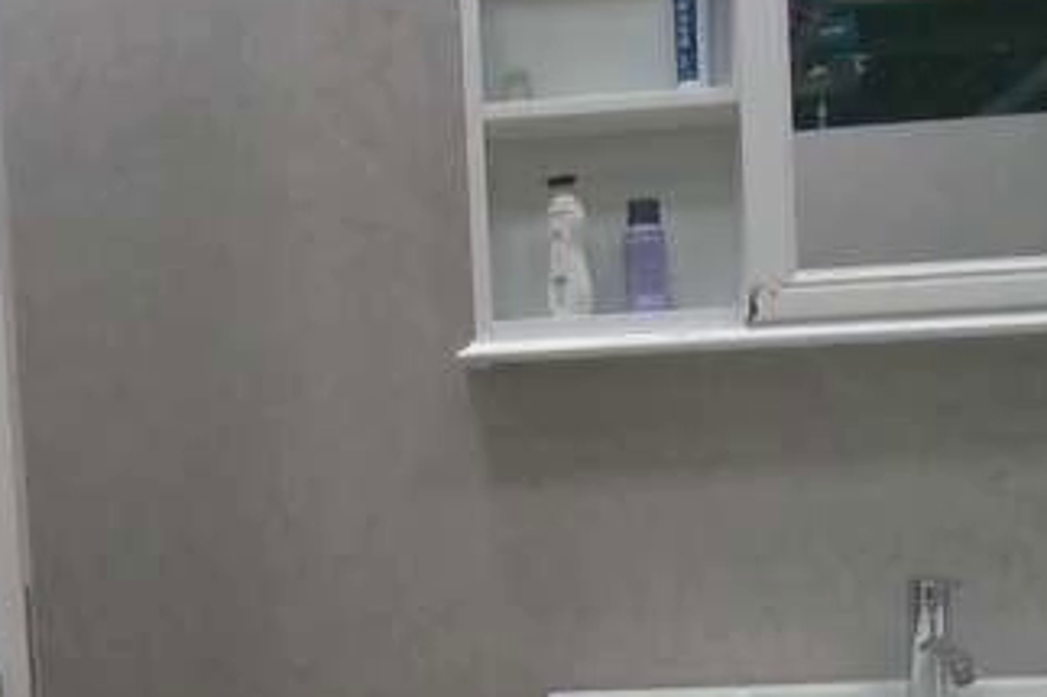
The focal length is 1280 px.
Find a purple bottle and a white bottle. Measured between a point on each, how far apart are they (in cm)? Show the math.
Purple bottle: pixel (646, 251), depth ≈ 67.4 cm
White bottle: pixel (572, 299), depth ≈ 67.8 cm
Gap across the image ≈ 4.7 cm
Depth gap = 67.8 − 67.4 = 0.4 cm
Distance = √(gap across the image² + depth gap²) = √(4.7² + 0.4²) = 4.7 cm
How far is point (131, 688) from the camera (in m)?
0.76
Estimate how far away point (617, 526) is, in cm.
73.5
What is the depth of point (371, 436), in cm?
74.1
